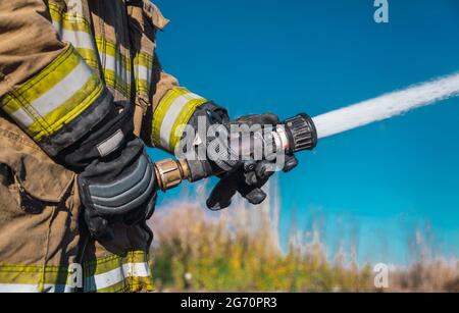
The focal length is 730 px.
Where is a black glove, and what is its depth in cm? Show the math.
Pixel: (113, 173)
Edge pixels: (112, 237), (113, 103)
Span in pixels = √((113 - 112)² + (237 - 103)²) = 134 px
Real span ≈ 18.2 cm
Depth = focal length · real span / span in pixels = 730 · 18.2 / 134 = 99.1 cm
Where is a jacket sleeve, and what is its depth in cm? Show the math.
Pixel: (171, 111)
Edge pixels: (166, 150), (175, 79)
Span in pixels = √((175 - 166)² + (150 - 79)²) = 72 px
Real span ≈ 12.5 cm
Depth = focal length · real span / span in pixels = 730 · 12.5 / 72 = 126.7 cm
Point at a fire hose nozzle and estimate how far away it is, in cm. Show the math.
Pixel: (197, 169)
Edge pixels: (156, 179), (315, 128)
Span in pixels = √((315 - 156)² + (179 - 128)²) = 167 px
Real span ≈ 27.5 cm
Depth = focal length · real span / span in pixels = 730 · 27.5 / 167 = 120.2 cm
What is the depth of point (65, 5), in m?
1.044
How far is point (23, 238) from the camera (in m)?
0.938
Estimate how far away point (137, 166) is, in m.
1.014
